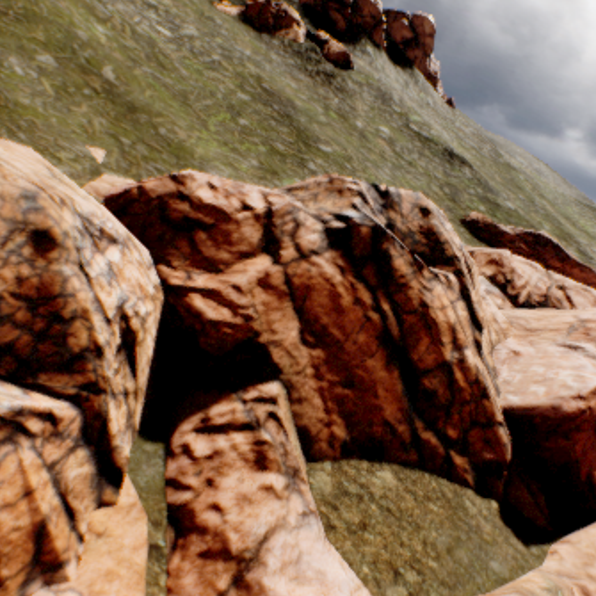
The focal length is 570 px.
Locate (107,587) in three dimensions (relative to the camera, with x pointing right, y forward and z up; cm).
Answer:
(-383, 1260, -606)

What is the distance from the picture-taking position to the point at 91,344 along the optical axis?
44.2ft

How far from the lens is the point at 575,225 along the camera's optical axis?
6230 cm

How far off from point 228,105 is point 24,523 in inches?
1304

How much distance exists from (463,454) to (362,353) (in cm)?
553

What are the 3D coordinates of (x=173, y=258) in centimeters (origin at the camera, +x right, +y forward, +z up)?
(-384, 1935, 127)

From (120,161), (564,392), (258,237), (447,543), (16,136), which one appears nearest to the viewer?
(447,543)

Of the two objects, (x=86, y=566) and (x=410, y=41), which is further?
(x=410, y=41)

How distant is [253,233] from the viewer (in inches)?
799

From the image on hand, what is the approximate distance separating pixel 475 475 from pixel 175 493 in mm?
10994

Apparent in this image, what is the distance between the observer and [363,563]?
52.0 ft

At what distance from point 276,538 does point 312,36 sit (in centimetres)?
5709

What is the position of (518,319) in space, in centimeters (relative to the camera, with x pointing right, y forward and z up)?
(1260, 3065, -120)

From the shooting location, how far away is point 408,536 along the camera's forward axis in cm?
1709

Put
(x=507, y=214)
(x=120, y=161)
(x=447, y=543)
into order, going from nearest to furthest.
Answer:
(x=447, y=543), (x=120, y=161), (x=507, y=214)

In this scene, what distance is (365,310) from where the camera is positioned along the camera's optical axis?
20.0 m

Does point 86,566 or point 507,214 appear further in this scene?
point 507,214

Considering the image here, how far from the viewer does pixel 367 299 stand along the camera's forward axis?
2020 cm

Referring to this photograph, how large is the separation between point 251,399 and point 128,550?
5193mm

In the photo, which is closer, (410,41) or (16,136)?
(16,136)

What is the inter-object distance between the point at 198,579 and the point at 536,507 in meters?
13.6

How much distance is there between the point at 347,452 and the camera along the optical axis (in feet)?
61.8

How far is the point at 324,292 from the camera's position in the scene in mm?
19588
